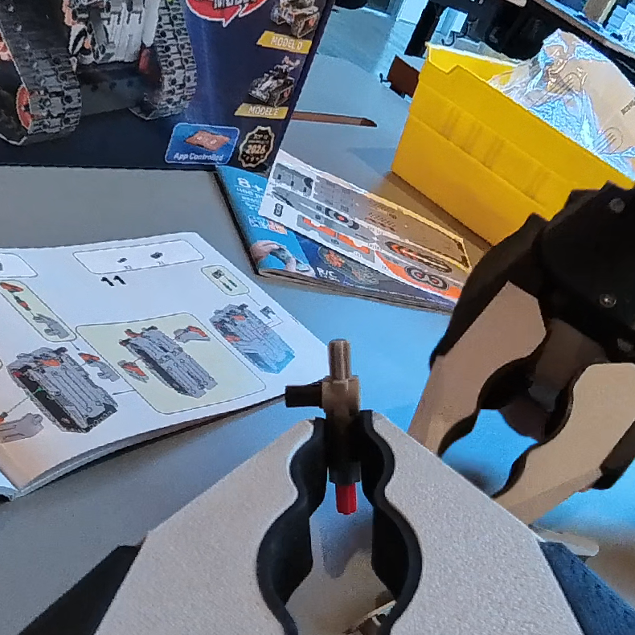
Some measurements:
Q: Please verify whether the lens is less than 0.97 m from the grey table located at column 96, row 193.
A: yes
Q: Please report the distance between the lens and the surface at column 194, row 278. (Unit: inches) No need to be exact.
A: 14 in
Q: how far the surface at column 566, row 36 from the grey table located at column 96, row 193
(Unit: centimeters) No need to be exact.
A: 51 cm
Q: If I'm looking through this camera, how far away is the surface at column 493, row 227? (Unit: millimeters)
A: 592 mm
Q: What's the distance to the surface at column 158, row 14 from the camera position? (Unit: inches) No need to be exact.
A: 15 in
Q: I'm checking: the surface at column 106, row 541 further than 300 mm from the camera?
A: no
